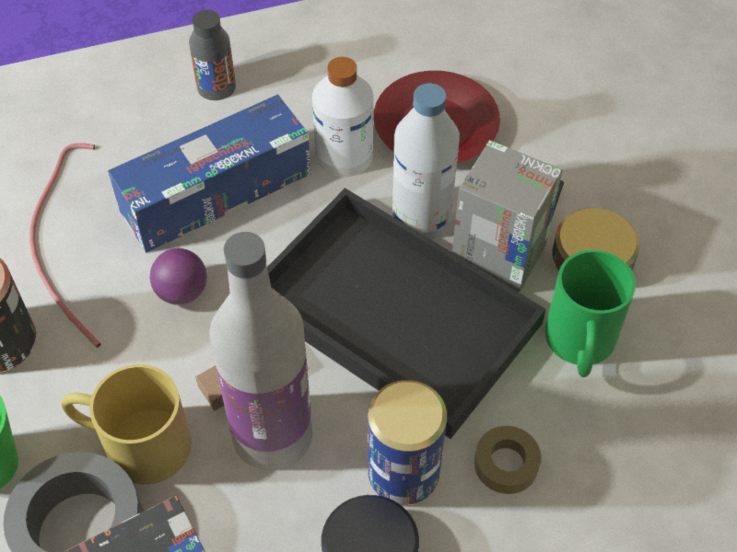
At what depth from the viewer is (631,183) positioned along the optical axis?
1.254 meters

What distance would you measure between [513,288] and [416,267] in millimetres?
101

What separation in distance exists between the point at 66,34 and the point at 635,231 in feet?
5.142

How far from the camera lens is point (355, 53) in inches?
53.64

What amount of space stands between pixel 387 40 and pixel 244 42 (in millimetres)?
170

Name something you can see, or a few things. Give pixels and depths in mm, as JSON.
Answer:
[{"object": "ball", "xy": [178, 276], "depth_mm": 1122}]

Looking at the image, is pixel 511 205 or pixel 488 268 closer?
pixel 511 205

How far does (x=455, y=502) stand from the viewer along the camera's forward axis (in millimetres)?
1047

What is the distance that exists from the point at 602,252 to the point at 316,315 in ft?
0.945

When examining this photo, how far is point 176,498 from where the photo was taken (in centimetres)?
86.7

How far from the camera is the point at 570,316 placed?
1068mm

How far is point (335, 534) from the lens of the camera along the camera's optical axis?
993mm

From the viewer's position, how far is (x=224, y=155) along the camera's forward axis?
3.880ft

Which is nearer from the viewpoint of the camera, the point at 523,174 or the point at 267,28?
the point at 523,174

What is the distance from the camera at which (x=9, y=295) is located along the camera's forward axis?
105.5 centimetres

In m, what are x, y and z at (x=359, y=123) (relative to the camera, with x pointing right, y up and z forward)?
(-0.009, 0.158, 1.194)

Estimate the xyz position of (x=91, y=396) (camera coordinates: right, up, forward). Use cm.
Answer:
(-24.2, -10.6, 101.0)
